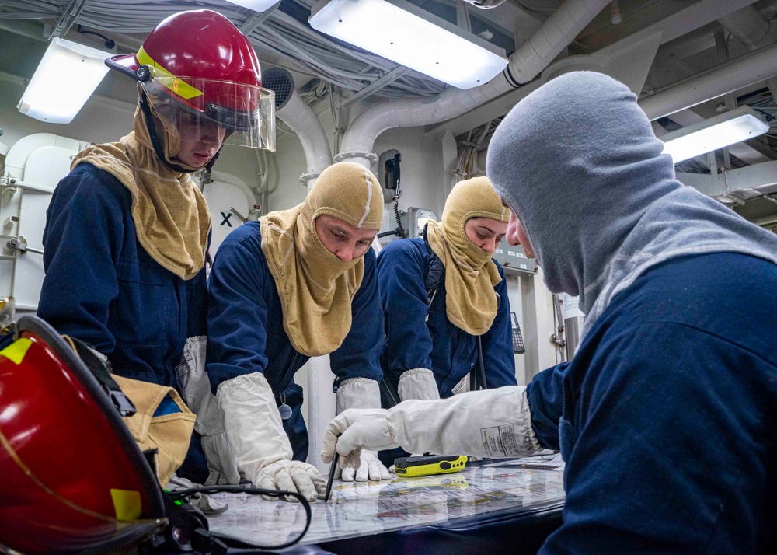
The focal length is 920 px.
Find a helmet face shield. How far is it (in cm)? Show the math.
Position in the image: (215, 110)
Edges: (144, 90), (274, 124)
Span in pixels = √((274 - 144)² + (124 - 90)²) = 134 px
Physical span ≈ 25.6 cm
Distance = focal length × physical span / span in pixels = 920 × 25.6 / 134 = 175.8 cm
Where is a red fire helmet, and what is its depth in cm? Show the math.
Position in the image: (205, 75)
Edges: (148, 36), (273, 123)
Span in pixels = √((273 - 148)² + (123 - 36)²) = 152 px
Physical span ≈ 29.7 cm
Distance = focal length × physical span / span in pixels = 920 × 29.7 / 152 = 179.8 cm
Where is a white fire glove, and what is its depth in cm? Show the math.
Position in the image: (439, 427)
Edges: (324, 435), (531, 420)
Span in pixels = √((531 - 324)² + (435 - 420)²) = 208 px
Physical span ≈ 36.0 cm
Distance = focal length × physical span / span in pixels = 920 × 36.0 / 208 = 159.2 cm
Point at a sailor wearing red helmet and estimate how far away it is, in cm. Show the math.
Position in the image: (155, 208)
Edges: (116, 371), (201, 10)
Span in pixels = √((201 - 116)² + (371 - 10)²) = 371 px
Physical span ≈ 69.9 cm
Distance = focal length × physical span / span in pixels = 920 × 69.9 / 371 = 173.3 cm
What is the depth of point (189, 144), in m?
1.74
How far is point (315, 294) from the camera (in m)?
2.07
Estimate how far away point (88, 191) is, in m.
1.62
